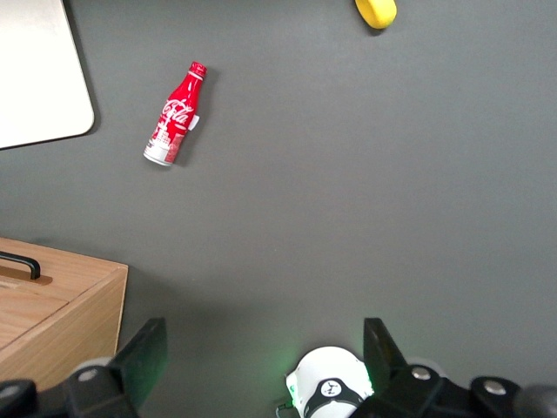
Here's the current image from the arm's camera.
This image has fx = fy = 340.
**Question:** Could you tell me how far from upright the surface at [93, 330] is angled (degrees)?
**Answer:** 5 deg.

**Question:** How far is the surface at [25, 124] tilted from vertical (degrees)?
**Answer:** 89 deg.

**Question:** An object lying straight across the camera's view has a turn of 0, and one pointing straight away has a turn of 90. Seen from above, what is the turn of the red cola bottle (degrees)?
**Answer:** 62 deg.

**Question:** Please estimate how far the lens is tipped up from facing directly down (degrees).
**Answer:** 11 deg.

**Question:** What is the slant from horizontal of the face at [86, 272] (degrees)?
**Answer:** 84 deg.

